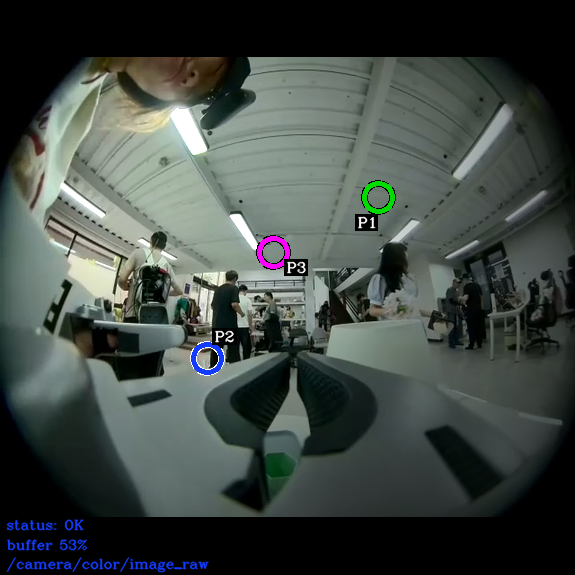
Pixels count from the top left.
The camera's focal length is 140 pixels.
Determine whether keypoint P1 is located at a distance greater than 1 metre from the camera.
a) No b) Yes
b
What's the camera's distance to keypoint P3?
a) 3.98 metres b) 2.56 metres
a
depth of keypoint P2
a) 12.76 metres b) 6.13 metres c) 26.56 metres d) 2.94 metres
d
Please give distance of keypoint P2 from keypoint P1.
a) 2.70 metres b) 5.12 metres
b
